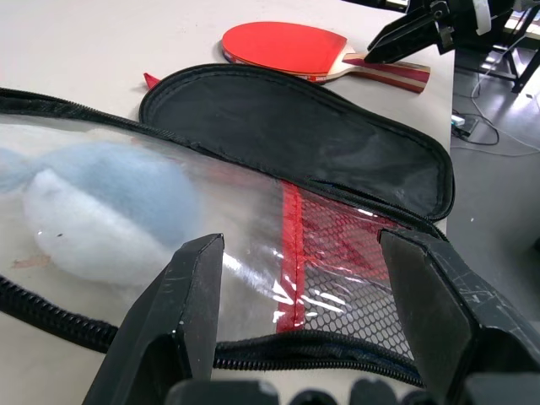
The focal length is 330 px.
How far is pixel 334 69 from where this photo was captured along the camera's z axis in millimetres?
363

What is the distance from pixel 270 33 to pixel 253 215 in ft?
1.026

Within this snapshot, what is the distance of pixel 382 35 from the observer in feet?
1.185

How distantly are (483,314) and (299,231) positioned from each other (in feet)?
0.417

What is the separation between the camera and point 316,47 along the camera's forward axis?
1.302 ft

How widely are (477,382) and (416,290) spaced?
0.095ft

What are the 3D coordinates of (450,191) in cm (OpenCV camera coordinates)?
(13.8, -0.9, 25.3)

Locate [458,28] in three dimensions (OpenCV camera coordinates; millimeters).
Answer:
(177, -166, 308)

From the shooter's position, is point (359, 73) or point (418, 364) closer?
point (418, 364)

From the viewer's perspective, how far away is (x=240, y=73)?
1.080ft

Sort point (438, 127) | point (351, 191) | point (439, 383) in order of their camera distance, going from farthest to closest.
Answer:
point (438, 127) > point (351, 191) > point (439, 383)

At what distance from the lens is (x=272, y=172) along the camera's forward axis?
0.225m

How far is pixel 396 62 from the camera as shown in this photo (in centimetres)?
37.3

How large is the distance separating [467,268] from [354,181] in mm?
180

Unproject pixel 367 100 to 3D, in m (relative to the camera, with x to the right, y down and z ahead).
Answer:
(0.099, -0.106, 0.339)

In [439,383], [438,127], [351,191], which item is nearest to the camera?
[439,383]

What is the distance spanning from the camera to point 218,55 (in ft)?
1.217

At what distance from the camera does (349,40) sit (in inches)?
17.46

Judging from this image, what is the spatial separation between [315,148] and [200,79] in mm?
131

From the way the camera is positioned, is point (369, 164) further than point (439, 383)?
Yes

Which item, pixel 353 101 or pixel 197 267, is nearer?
pixel 197 267

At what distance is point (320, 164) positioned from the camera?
0.260 m

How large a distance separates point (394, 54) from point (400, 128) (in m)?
0.110
